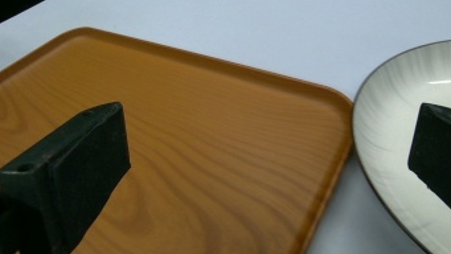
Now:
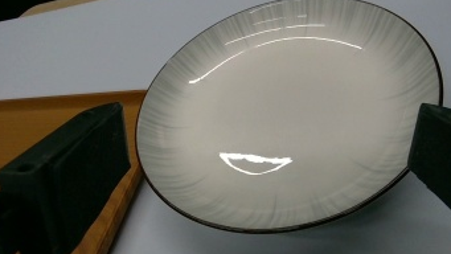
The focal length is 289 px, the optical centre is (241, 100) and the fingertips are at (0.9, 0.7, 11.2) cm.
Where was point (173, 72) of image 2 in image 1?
[379, 83]
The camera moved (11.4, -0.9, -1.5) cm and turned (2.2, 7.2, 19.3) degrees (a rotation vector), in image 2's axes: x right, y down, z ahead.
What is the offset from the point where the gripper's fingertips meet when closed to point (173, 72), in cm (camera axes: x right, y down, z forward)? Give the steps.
In image 1: (379, 83)
Lens distortion: small
Corrected for the turn = (379, 83) rotated by (-2.2, -7.2, -19.3) degrees = (326, 58)
Shift in x = 326 - 173 = 153 px
Pixels from centre = 326 - 241 = 85 px
Depth = (focal length * move right - pixels from centre * move ahead) / shift = (289 * 11.4 - 85 * (-1.5)) / 153 = (3294.6 - (-127.5)) / 153 = 3422.1 / 153 = 22.4 cm
Right of the camera = (x - centre x) * depth / focal length = (173 - 241) * 22.4 / 289 = -5.3 cm
Down from the camera = (y - centre y) * depth / focal length = (72 - 100) * 22.4 / 289 = -2.2 cm
Offset = (right, down, depth) - fingertips = (-5.3, -2.2, 22.4) - (0.9, 0.7, 11.2) = (-6.2, -2.9, 11.2) cm
Would closing now pinch that exact spot? no
